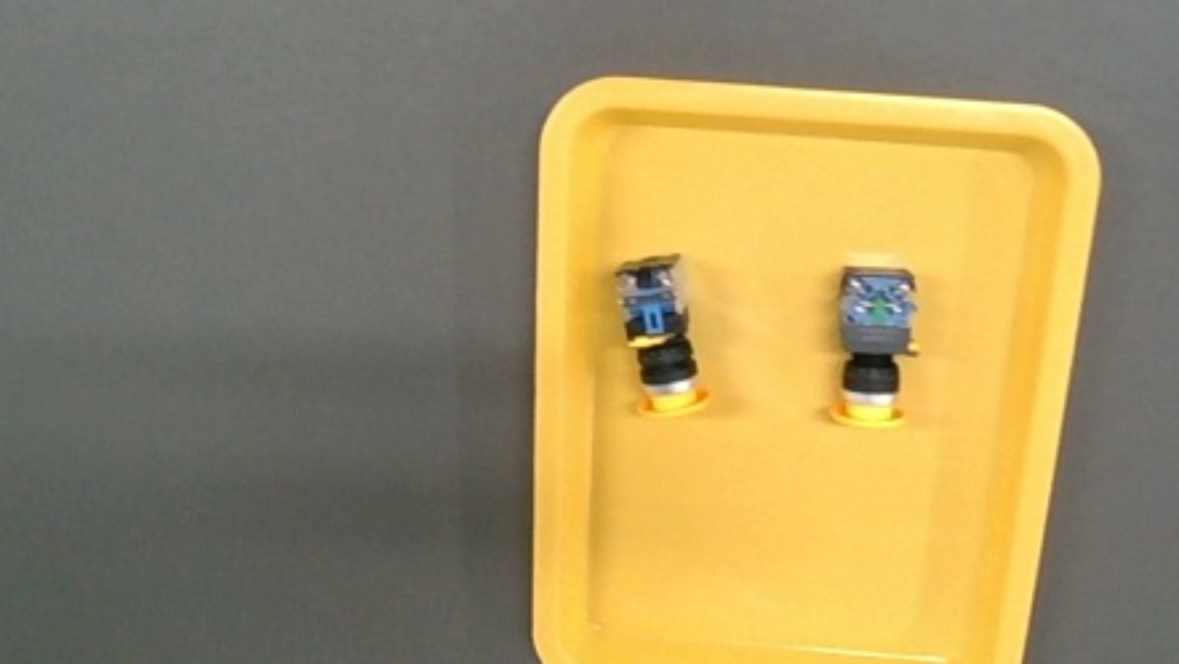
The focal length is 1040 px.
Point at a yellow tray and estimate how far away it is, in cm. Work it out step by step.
Location: (753, 553)
Edges: (536, 380), (1060, 421)
Span in pixels = √((1060 - 536)² + (421 - 380)²) = 526 px
True span ≈ 26.2 cm
Distance from the camera = focal length × true span / span in pixels = 1040 × 26.2 / 526 = 51.8 cm
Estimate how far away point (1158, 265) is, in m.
0.513
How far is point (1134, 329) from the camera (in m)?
0.523
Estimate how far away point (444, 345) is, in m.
0.553
